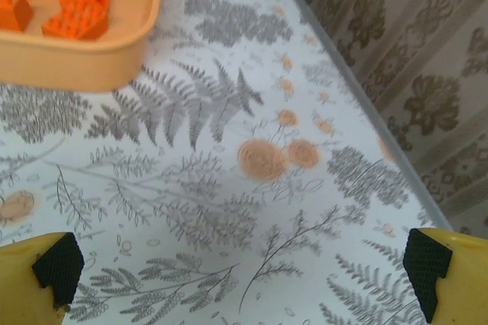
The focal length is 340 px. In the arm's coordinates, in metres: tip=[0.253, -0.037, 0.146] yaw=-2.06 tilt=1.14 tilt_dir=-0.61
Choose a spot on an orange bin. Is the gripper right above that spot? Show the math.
Orange bin: pixel (27, 59)
Where the gripper would land: (186, 323)
Error right in the picture ≈ -0.126 m
Error up in the picture ≈ 0.144 m
Picture right, in the arm's axes = (cos(yaw), sin(yaw)) = (cos(-2.06), sin(-2.06)) = (-0.470, -0.883)
Picture up, in the arm's axes = (-sin(yaw), cos(yaw)) = (0.883, -0.470)
Move = error right * picture right + error up * picture up = -0.126 * (-0.470, -0.883) + 0.144 * (0.883, -0.470) = (0.186, 0.044) m
New position = tip + move = (0.253, -0.037) + (0.186, 0.044) = (0.439, 0.007) m
Distance to move = sqrt(0.186^2 + 0.044^2) = 0.191 m
Lined up (within 0.02 m)? 0.191 >= 0.02, so no
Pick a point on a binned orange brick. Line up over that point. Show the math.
Binned orange brick: pixel (2, 10)
Where the gripper would land: (186, 323)
Error right in the picture ≈ -0.171 m
Error up in the picture ≈ 0.208 m
Picture right, in the arm's axes = (cos(yaw), sin(yaw)) = (cos(-2.06), sin(-2.06)) = (-0.470, -0.883)
Picture up, in the arm's axes = (-sin(yaw), cos(yaw)) = (0.883, -0.470)
Move = error right * picture right + error up * picture up = -0.171 * (-0.470, -0.883) + 0.208 * (0.883, -0.470) = (0.264, 0.053) m
New position = tip + move = (0.253, -0.037) + (0.264, 0.053) = (0.517, 0.016) m
Distance to move = sqrt(0.264^2 + 0.053^2) = 0.269 m
Already lined up (within 0.02 m)? 0.269 >= 0.02, so no
